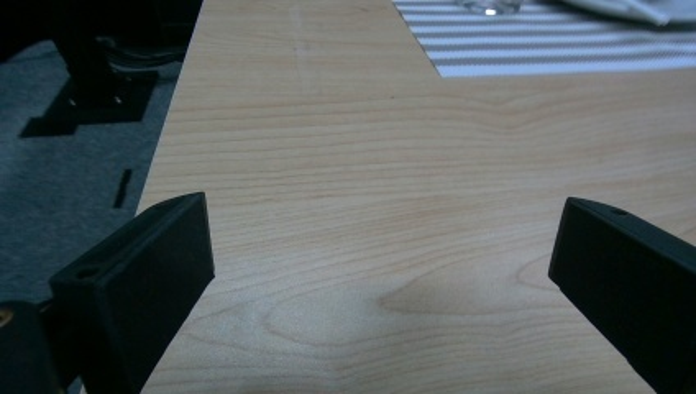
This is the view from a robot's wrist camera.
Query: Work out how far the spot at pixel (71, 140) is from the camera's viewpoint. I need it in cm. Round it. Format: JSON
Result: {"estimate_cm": 114}
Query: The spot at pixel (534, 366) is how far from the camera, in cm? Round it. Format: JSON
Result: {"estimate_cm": 12}
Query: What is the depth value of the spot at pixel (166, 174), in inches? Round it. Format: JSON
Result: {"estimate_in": 7}
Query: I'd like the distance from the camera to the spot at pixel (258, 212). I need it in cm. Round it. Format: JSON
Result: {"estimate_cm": 16}
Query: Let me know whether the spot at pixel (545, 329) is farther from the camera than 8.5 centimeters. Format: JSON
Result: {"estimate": true}
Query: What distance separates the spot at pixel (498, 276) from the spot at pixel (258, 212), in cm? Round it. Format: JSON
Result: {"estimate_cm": 11}
